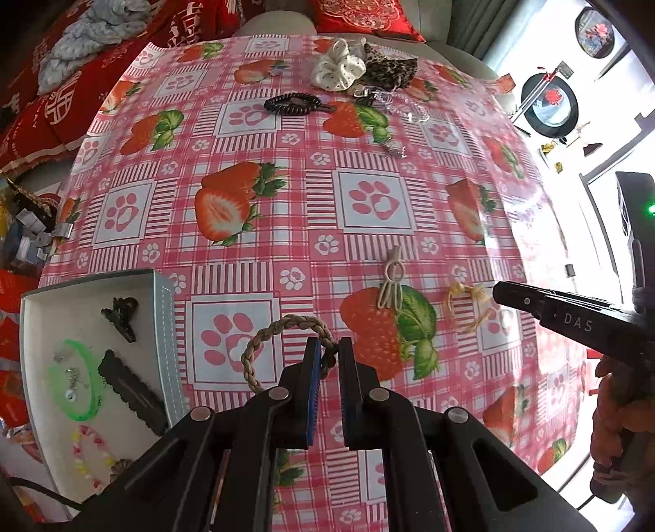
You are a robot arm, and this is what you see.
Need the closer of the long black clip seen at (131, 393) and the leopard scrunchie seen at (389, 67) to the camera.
The nearer one is the long black clip.
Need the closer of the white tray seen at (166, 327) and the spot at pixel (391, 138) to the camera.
The nearer one is the white tray seen at (166, 327).
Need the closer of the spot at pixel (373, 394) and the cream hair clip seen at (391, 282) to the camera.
The nearer one is the spot at pixel (373, 394).
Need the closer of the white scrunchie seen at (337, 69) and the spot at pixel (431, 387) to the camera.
The nearer one is the spot at pixel (431, 387).
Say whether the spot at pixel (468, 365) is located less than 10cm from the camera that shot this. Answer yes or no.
no
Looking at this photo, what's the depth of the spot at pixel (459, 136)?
28.6cm.
